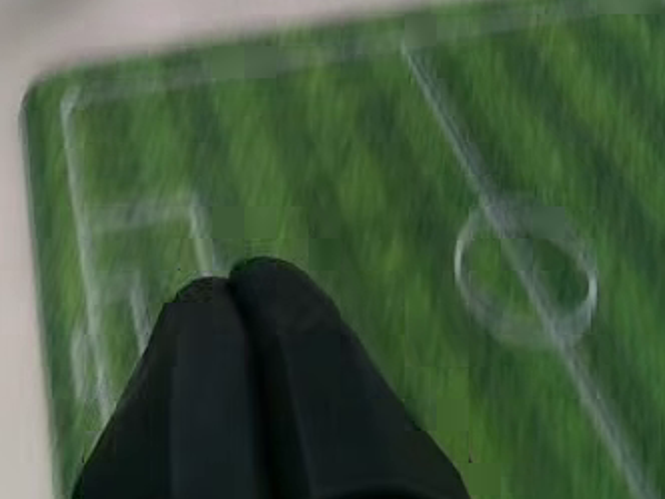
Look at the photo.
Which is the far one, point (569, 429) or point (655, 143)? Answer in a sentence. The more distant is point (655, 143).
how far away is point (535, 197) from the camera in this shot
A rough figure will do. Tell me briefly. Depth: 214 mm.
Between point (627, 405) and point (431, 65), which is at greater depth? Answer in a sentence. Point (431, 65) is further.
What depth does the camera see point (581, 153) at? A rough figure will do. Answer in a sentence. Point (581, 153) sits about 223 mm away.
